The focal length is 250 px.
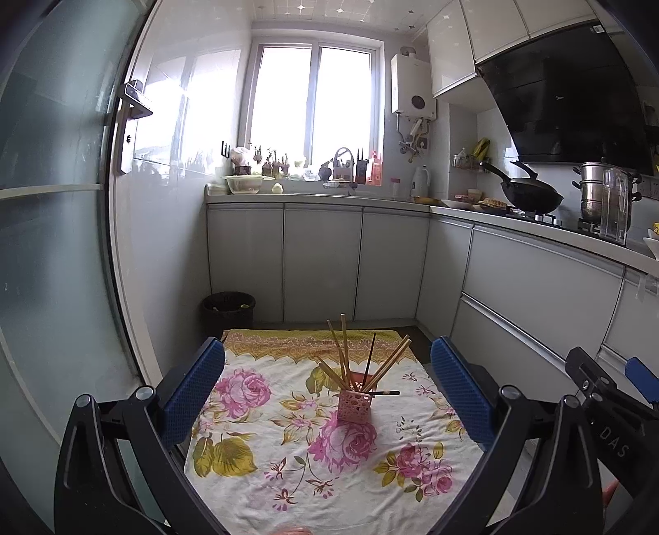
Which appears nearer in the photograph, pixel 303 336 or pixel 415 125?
pixel 303 336

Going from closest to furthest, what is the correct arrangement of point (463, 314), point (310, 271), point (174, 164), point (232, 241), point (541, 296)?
1. point (541, 296)
2. point (174, 164)
3. point (463, 314)
4. point (232, 241)
5. point (310, 271)

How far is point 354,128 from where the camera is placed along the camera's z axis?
1.773 metres

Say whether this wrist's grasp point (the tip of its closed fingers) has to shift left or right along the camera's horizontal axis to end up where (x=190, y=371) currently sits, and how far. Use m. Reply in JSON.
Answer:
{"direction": "left", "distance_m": 0.052}

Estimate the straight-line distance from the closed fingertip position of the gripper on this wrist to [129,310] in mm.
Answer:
427

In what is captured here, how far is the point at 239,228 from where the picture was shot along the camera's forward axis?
3.953 ft

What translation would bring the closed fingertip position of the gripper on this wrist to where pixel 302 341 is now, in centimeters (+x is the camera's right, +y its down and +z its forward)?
(-8.7, 19.9, 66.5)

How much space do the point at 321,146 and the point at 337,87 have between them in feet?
1.808

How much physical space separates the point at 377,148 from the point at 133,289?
1862 millimetres

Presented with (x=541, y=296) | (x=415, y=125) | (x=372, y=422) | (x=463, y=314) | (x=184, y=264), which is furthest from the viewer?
(x=415, y=125)

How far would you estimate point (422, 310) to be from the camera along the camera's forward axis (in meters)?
1.442

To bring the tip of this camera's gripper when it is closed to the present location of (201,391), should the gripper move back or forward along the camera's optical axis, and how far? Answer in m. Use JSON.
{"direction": "back", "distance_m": 0.048}

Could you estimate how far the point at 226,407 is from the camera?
0.494 m

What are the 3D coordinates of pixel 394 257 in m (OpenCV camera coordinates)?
(0.360, -0.067, 1.383)

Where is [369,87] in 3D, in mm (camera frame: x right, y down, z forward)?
(327, -1507, 1688)

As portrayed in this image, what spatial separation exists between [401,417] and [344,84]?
218.3cm

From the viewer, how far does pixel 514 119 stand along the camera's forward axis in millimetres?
926

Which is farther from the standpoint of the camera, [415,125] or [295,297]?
[415,125]

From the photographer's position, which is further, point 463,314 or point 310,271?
point 310,271

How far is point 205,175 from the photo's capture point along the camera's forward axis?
1097 mm

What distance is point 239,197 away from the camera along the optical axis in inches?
45.54

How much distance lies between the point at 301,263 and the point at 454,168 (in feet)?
4.024

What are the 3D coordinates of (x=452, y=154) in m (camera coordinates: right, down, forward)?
(0.854, -0.803, 1.490)

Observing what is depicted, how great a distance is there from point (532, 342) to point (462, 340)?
1.380ft

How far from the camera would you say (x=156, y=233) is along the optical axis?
2.143 ft

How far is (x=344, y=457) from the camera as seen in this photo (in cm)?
39.7

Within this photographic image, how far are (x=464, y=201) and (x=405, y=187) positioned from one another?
0.467 m
